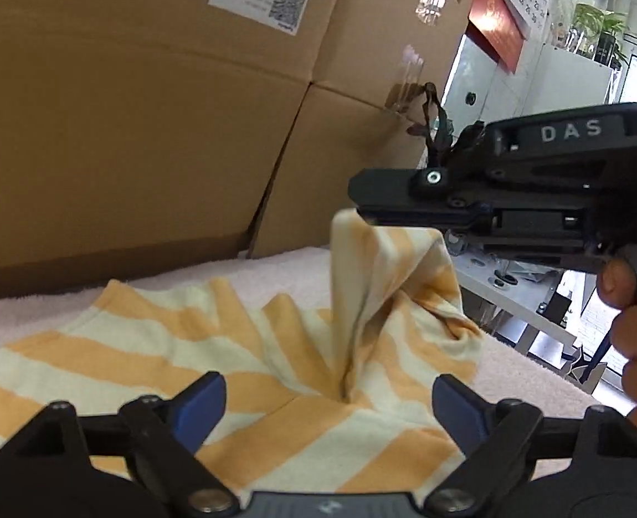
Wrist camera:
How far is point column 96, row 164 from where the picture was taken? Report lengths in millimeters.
roughly 216 mm

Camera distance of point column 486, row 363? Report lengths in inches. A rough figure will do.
roughly 11 in

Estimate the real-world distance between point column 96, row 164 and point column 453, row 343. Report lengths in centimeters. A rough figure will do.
roughly 25 cm

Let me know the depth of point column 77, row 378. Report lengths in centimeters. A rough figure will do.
roughly 16 cm

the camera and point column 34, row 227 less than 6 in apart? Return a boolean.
false

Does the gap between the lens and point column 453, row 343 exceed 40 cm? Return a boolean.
false

